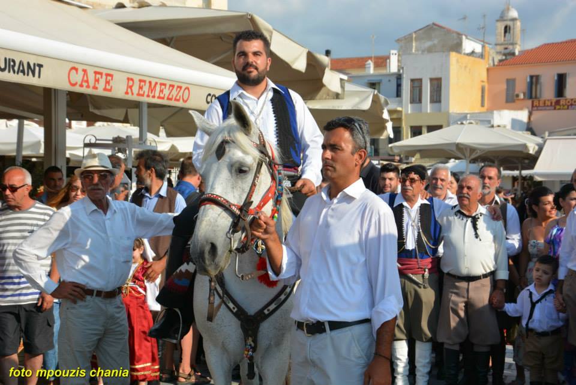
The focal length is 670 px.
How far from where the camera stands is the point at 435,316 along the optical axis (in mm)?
7395

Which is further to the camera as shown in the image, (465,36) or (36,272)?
(465,36)

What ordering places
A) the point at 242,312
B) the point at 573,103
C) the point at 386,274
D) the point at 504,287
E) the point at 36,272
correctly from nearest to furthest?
the point at 386,274 → the point at 242,312 → the point at 36,272 → the point at 504,287 → the point at 573,103

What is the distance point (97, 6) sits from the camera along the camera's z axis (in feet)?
65.2

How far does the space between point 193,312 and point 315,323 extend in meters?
1.41

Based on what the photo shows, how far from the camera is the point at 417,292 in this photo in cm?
721

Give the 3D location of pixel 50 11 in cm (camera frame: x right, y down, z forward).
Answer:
(-242, -185, 686)

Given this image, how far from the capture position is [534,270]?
7223 mm

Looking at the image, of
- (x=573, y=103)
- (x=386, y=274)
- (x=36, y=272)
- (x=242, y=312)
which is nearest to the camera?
(x=386, y=274)

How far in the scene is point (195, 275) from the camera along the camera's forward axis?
4.31 meters

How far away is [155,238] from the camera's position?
7.41 meters

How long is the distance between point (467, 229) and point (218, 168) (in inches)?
173

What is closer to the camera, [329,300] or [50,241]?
[329,300]

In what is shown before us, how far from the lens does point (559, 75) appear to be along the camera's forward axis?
56.2 metres

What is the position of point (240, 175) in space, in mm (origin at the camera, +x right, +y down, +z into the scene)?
(-251, -93, 3576)

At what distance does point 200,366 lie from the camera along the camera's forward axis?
8.46 meters

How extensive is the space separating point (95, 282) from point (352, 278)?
2.42 m

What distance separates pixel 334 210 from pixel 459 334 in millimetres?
4448

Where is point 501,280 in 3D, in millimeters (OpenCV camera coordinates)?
(2328, 956, 7336)

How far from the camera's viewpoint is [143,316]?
7.13 m

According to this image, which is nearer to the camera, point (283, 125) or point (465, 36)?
point (283, 125)

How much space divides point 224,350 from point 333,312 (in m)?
1.08

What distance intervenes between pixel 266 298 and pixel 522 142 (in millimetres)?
12109
